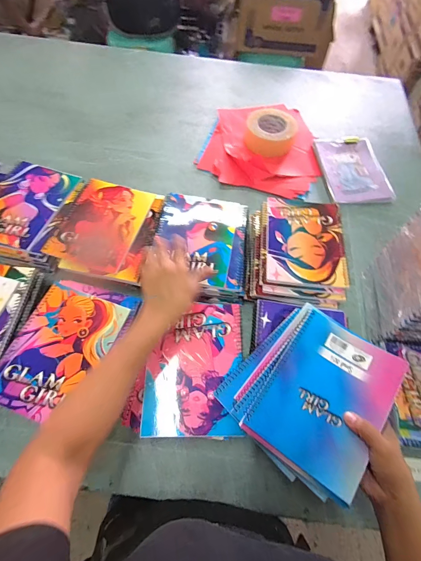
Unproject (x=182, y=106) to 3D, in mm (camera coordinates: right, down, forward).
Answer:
(-83, -509, 875)

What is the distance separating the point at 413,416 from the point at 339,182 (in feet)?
1.798

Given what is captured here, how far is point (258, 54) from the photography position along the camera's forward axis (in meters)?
1.632

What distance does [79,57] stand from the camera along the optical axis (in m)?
1.034

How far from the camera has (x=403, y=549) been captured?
1.090 feet

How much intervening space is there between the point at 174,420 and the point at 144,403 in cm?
5.1

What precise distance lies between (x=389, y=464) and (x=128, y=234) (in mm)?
530

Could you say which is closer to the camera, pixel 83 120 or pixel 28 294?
pixel 28 294

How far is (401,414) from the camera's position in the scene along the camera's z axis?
0.460 meters

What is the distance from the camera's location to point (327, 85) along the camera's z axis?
1.004 meters

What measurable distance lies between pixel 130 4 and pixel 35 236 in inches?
67.34

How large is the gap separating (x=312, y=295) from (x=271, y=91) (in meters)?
0.768

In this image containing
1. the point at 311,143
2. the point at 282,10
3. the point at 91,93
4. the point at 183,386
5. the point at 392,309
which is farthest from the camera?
the point at 282,10

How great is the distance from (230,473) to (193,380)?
0.526ft

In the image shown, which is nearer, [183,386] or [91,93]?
[183,386]

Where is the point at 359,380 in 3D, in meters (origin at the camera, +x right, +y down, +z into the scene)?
(0.206, 0.138, 0.413)

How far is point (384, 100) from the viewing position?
3.129ft

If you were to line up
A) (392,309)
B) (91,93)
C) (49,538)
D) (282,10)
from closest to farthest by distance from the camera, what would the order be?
(49,538) < (392,309) < (91,93) < (282,10)

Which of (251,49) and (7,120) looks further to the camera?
(251,49)

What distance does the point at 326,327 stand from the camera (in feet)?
1.485

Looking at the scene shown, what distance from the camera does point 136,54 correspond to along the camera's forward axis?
1033 mm

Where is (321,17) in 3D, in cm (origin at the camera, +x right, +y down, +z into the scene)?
(56.2, -133.2, 152.2)

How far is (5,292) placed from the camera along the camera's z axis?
1.703ft
